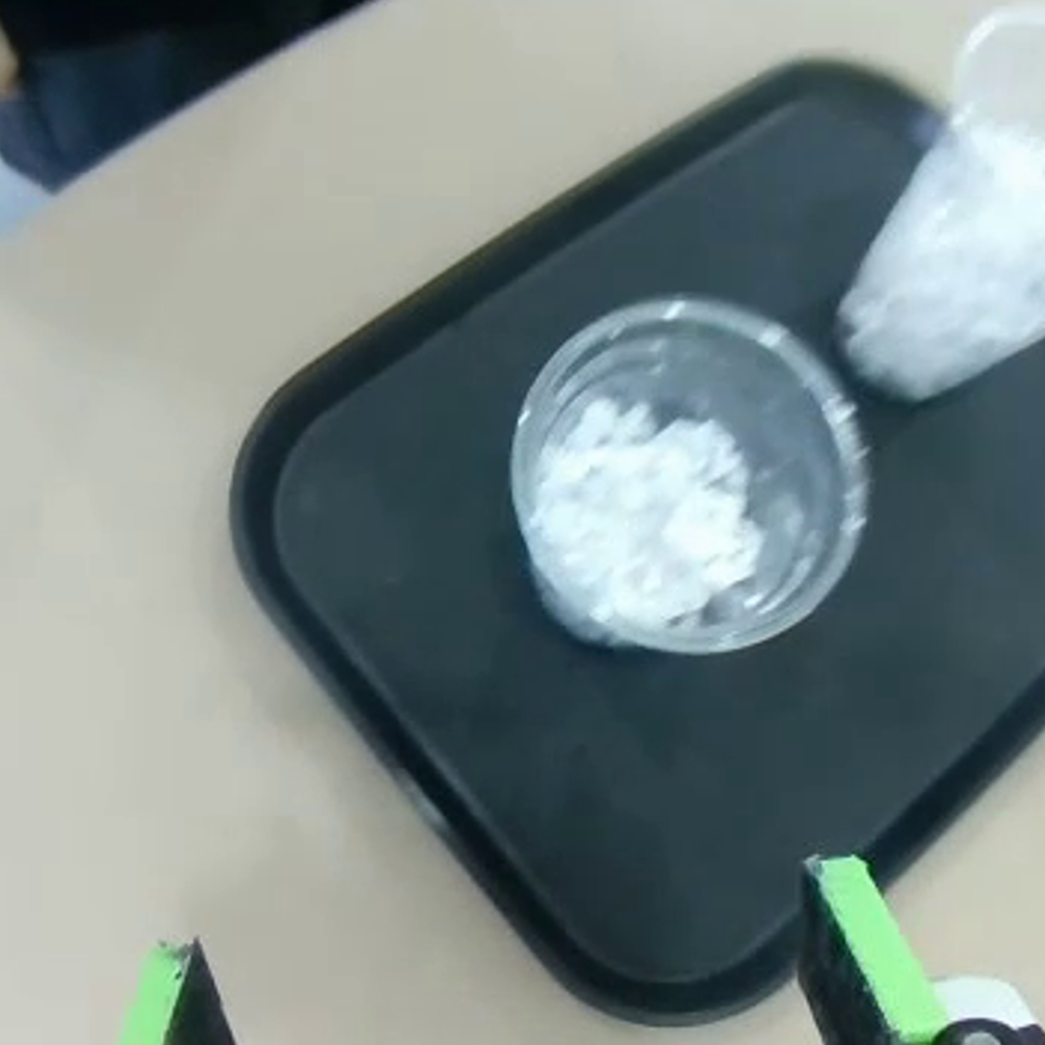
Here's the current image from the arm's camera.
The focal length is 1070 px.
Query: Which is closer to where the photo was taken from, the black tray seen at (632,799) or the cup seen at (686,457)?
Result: the cup
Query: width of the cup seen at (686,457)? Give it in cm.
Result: roughly 9.5 cm
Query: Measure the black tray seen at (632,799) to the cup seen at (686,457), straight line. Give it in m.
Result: roughly 0.122 m
